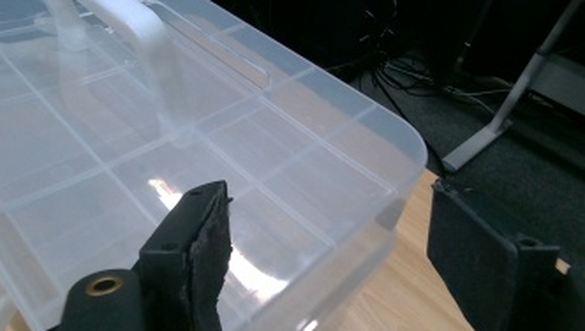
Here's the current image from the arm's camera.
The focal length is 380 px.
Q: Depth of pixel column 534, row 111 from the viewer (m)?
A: Approx. 1.747m
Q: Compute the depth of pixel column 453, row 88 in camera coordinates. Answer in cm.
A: Approx. 178.3cm
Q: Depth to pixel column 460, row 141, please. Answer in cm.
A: Approx. 154.0cm
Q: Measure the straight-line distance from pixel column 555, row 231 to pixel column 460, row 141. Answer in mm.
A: Approx. 472mm
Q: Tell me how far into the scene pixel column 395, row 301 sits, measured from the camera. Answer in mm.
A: Approx. 320mm
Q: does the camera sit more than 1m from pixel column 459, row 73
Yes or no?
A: Yes
